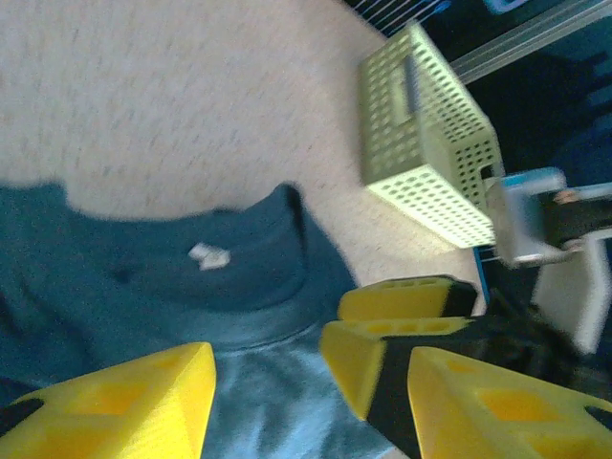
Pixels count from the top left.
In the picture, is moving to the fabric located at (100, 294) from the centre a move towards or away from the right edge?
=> Away from.
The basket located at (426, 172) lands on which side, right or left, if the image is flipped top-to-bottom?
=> Right.
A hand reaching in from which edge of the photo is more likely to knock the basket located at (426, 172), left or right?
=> Right.
